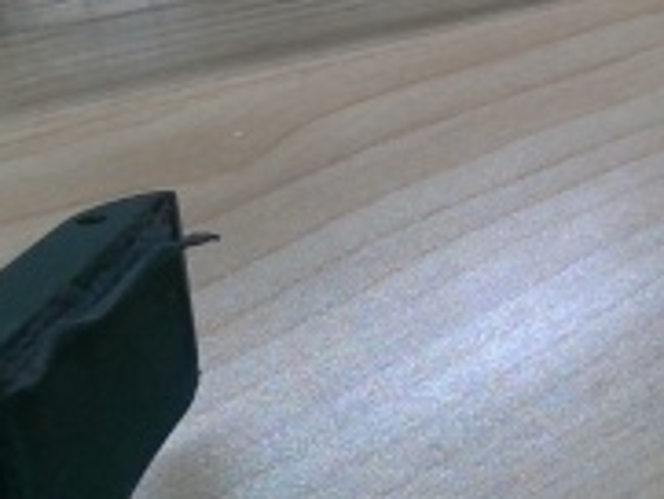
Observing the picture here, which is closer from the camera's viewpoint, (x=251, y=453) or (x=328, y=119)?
(x=251, y=453)

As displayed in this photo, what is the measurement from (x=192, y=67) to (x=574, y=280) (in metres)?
0.09

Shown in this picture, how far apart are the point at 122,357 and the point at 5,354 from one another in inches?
0.61

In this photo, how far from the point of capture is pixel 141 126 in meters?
0.16

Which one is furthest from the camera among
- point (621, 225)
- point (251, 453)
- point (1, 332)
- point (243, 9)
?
point (243, 9)

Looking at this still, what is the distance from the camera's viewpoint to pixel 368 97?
16.7cm

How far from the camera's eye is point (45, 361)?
0.231ft

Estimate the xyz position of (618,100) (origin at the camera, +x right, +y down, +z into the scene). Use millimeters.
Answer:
(66, -34, 174)

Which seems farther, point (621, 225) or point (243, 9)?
point (243, 9)

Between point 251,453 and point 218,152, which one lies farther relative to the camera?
point 218,152

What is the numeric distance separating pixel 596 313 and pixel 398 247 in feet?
0.13

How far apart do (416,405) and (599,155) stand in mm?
71

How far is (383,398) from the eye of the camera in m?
0.13

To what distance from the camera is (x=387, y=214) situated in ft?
0.50

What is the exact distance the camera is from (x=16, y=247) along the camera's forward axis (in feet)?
0.47

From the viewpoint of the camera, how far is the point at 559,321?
0.14 metres

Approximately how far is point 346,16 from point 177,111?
4.6 centimetres

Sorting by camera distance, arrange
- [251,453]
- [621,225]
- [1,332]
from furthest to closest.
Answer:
1. [621,225]
2. [251,453]
3. [1,332]

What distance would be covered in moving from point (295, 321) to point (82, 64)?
7.0cm

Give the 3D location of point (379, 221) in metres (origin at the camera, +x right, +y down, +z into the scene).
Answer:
(0.010, -0.005, 0.150)

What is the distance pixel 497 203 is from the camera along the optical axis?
0.507 feet

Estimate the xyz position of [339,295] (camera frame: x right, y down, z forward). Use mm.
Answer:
(2, 8, 141)

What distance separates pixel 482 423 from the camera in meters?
0.13
